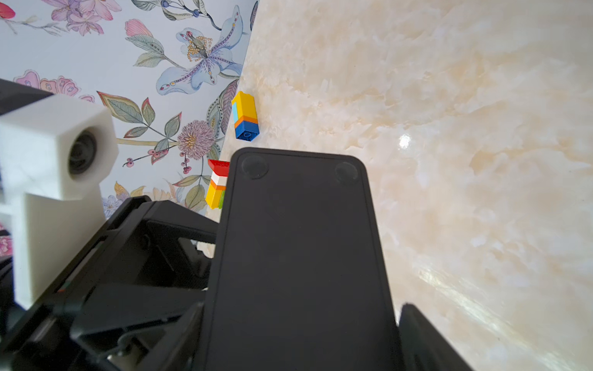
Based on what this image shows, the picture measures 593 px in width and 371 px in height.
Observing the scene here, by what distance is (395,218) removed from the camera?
0.273 meters

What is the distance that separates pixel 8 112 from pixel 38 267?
6.3 centimetres

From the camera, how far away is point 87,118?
0.104 metres

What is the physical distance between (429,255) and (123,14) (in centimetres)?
59.7

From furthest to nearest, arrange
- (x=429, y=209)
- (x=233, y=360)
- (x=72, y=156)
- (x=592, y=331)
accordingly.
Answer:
(x=429, y=209) > (x=592, y=331) > (x=72, y=156) > (x=233, y=360)

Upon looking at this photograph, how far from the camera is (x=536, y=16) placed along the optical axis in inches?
7.60

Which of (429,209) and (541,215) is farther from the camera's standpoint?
(429,209)

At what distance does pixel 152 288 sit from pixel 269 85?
394 mm

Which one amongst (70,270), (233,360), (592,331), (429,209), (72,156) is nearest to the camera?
(233,360)

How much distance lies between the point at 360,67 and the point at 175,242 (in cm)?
27.6

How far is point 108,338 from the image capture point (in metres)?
0.113

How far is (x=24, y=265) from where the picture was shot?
0.112 m

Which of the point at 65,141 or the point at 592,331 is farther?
the point at 592,331

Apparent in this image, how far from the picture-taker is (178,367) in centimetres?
7.6

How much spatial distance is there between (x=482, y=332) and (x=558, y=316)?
0.053 m

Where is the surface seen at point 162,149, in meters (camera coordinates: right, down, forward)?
(-0.296, -0.076, 0.586)

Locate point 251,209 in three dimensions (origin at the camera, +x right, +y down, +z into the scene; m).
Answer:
(-0.018, 0.008, 0.103)

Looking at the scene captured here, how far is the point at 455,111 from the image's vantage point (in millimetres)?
234

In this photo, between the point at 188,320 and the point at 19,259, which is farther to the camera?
the point at 19,259

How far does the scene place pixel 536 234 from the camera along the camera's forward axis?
0.622 feet

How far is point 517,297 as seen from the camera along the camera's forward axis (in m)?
0.197

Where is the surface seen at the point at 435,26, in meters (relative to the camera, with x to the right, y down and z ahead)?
(0.141, -0.151, 0.250)

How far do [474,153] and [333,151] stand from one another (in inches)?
6.40
